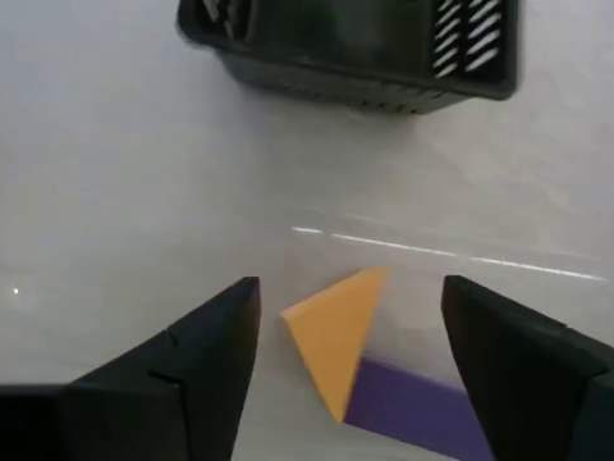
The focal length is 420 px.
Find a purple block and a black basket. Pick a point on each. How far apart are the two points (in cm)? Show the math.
Purple block: at (417, 409), depth ≈ 16.9 cm
Black basket: at (351, 50), depth ≈ 18.7 cm
Difference in the image plane ≈ 15.6 cm
Depth difference = 18.7 − 16.9 = 1.8 cm
Distance = √(difference in the image plane² + depth difference²) = √(15.6² + 1.8²) = 15.7 cm
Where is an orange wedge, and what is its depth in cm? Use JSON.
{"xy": [337, 336], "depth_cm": 14.5}
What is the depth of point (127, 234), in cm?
17.1
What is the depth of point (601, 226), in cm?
19.2
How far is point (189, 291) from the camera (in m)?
0.169
